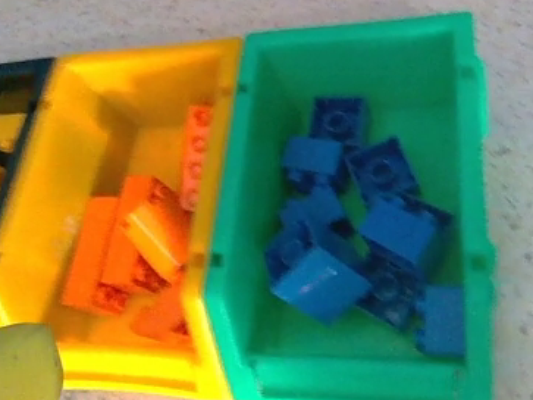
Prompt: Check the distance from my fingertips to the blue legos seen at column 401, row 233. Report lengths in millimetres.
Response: Approximately 169mm.

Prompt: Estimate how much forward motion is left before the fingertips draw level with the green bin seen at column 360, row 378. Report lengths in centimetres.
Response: Around 11.1cm forward.

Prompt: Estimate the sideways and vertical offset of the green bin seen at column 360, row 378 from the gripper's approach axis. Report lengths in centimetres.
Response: Go 1.0cm right and 13.3cm down.

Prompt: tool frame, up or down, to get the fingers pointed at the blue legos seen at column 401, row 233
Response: Shift down.

